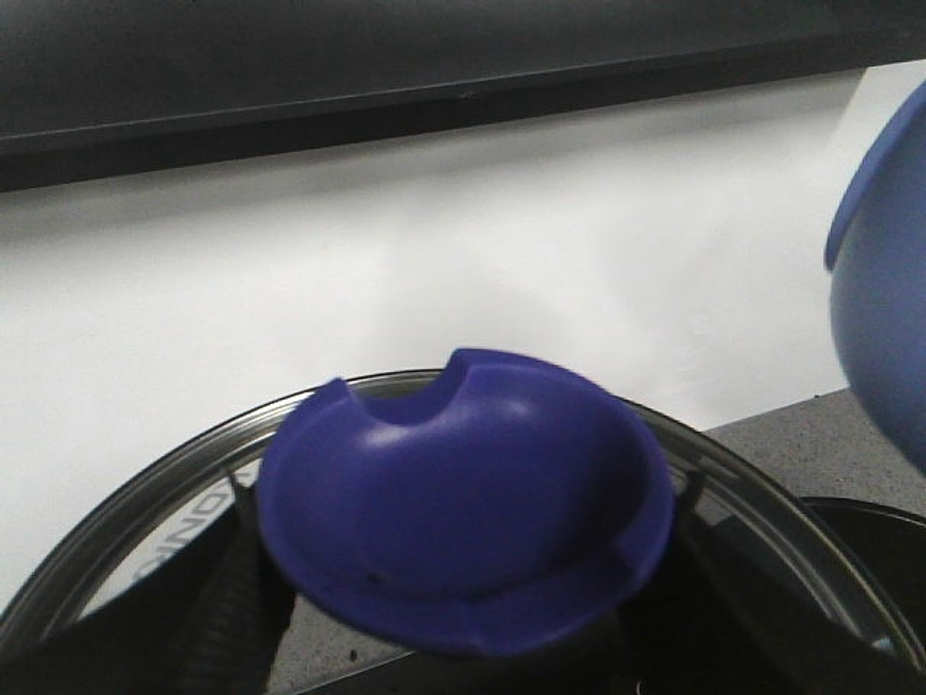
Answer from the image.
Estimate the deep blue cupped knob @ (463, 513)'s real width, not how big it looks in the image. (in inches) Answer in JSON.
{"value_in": 2.1}
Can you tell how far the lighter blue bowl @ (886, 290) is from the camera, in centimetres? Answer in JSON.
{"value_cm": 22.0}
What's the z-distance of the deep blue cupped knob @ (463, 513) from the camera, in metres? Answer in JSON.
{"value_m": 0.103}
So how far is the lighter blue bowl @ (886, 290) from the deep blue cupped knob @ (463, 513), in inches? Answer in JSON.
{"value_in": 7.0}
